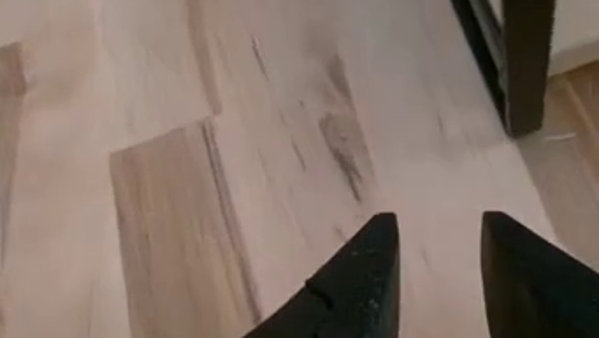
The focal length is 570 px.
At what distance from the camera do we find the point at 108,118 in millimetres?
217

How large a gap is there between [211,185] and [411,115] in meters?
0.07

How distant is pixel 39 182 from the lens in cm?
21.8

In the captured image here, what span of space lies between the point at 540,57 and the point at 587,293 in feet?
0.21

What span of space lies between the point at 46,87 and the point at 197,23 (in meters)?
0.06

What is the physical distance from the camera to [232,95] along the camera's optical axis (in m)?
0.20

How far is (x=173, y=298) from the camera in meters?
0.19

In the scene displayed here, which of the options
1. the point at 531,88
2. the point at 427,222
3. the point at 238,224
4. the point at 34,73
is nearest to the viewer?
the point at 531,88

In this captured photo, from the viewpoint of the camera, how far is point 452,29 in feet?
0.60

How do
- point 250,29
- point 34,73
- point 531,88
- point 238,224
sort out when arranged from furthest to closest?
1. point 34,73
2. point 250,29
3. point 238,224
4. point 531,88

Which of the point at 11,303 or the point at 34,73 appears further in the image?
the point at 34,73

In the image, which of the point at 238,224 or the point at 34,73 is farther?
the point at 34,73

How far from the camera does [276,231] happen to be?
18.3 cm

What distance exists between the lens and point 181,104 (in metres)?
0.21

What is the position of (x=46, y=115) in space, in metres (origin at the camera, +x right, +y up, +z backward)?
(-0.092, 0.020, -0.226)

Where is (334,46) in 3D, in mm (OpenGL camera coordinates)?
(13, 42, -195)

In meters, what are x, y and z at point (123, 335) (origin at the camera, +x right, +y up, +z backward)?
(-0.053, -0.051, -0.190)

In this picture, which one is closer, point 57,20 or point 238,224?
point 238,224

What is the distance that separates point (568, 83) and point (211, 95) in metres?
0.12

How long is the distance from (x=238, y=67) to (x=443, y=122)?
7.6cm

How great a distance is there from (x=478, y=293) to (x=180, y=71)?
0.13 meters

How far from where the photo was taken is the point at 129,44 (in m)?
0.22

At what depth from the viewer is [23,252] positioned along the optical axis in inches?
8.33
